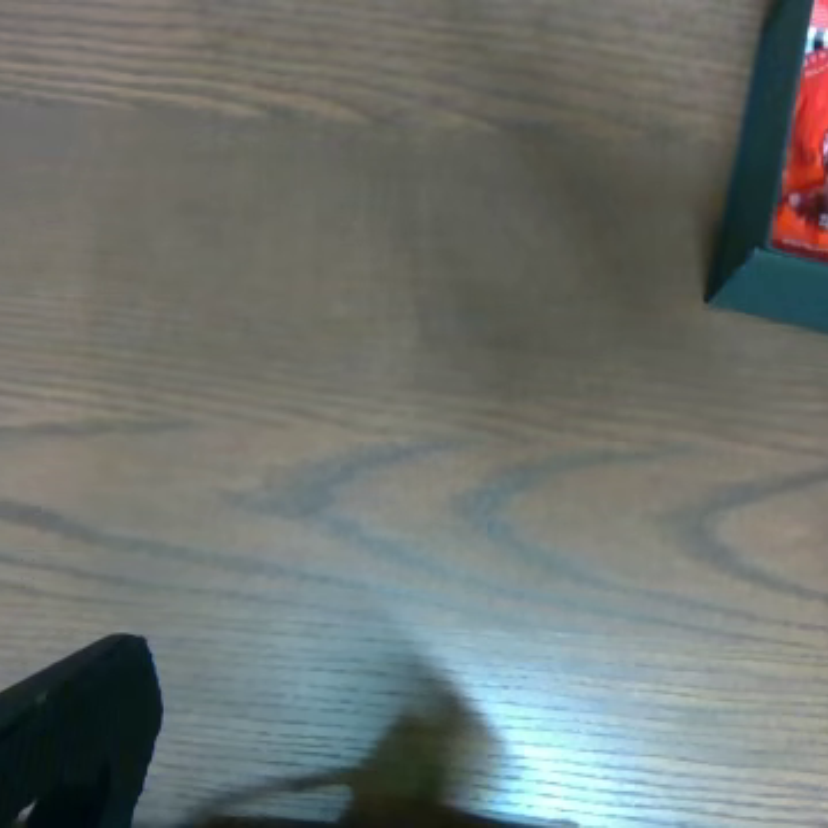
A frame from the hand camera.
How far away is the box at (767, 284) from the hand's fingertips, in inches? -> 12 in.
